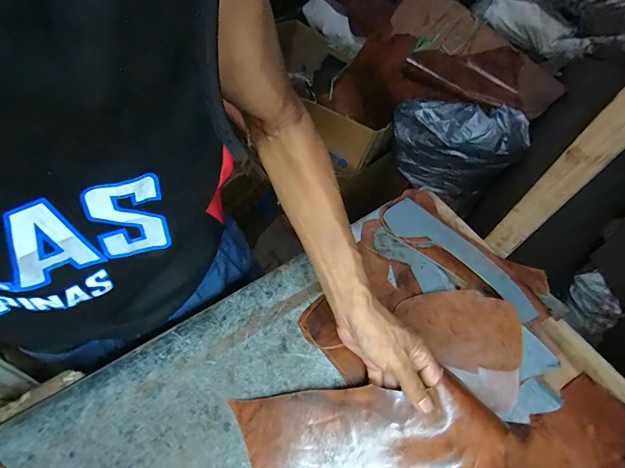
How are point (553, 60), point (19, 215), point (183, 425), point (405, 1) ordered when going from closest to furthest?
point (19, 215) < point (183, 425) < point (553, 60) < point (405, 1)

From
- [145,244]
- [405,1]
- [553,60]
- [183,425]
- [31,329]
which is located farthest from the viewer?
[405,1]

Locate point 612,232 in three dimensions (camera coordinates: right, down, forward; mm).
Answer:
(900, -4, 1095)

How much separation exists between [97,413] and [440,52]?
135.1cm

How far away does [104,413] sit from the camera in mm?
408

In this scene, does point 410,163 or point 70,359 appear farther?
point 410,163

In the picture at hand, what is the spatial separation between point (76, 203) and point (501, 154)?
1.109 m

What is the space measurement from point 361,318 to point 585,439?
0.296 m

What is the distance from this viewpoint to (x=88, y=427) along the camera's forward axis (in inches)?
15.76

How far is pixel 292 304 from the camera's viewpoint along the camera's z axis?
47.9 cm

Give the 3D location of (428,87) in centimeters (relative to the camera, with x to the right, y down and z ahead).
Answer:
(37.8, -47.8, 119.2)

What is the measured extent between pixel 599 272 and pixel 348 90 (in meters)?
1.149

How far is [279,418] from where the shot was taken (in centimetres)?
40.8

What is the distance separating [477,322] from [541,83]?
94.0 centimetres

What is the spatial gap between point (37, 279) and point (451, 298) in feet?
1.409

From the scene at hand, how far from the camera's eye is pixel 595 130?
1.175ft

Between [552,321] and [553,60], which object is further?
[553,60]

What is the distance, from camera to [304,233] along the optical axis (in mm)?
404

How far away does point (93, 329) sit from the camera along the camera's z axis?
0.500m

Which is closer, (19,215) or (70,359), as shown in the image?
(19,215)

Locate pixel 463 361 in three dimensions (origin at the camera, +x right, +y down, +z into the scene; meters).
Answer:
(0.178, 0.150, 0.430)

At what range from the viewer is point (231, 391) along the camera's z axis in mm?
426

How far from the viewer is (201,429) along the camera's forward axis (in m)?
0.407
